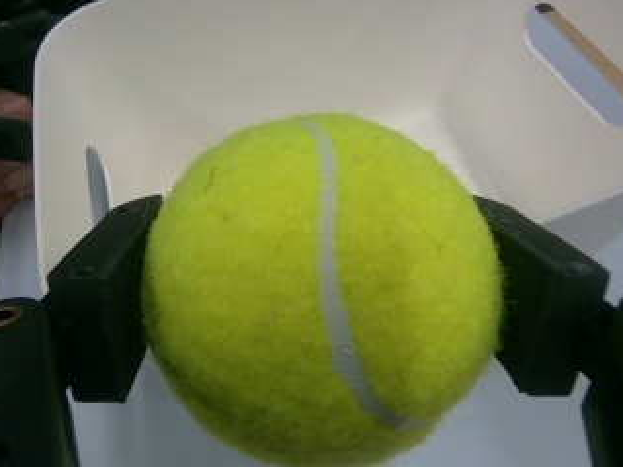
[INFO] the yellow-green tennis ball at (317, 292) depth (from camera): 0.065m
[INFO] 3D dist the yellow-green tennis ball at (317, 292) to pixel (516, 98): 0.262m
[INFO] pixel (516, 98) z-depth: 0.275m
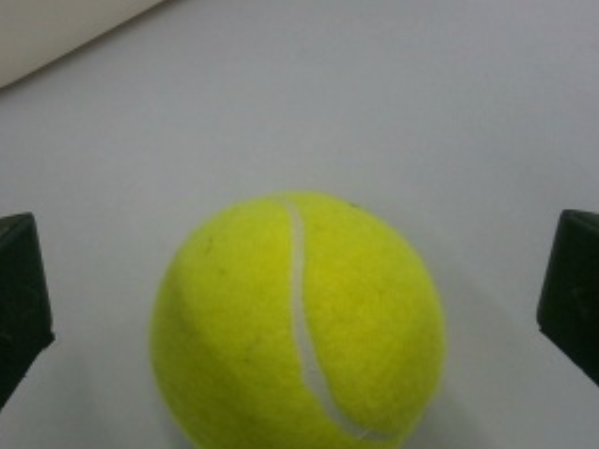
[INFO] pixel (130, 88) depth (from camera): 0.202m
[INFO] 3D dist pixel (335, 284) to the tennis ball at (298, 337): 0.012m
[INFO] the tennis ball at (298, 337) z-depth: 0.088m
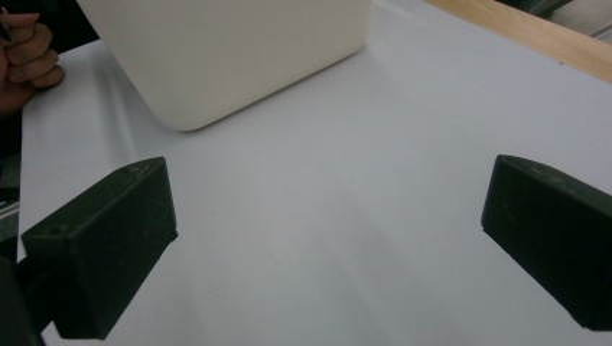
[INFO] the bin at (231, 49) depth (from camera): 0.254m
[INFO] 3D dist pixel (332, 136) to the bin at (231, 49): 0.110m
[INFO] pixel (332, 136) z-depth: 0.276m
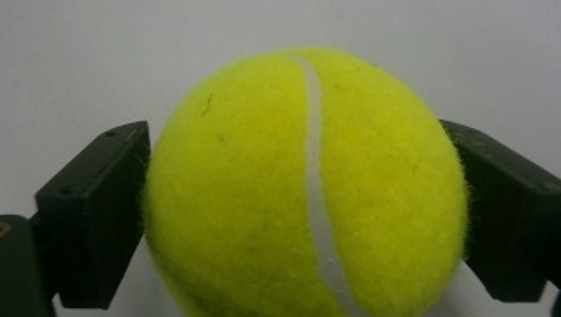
[INFO] pixel (492, 33) depth (from camera): 0.134m
[INFO] 3D dist pixel (492, 33) to pixel (227, 316): 0.130m
[INFO] pixel (108, 71) z-depth: 0.136m
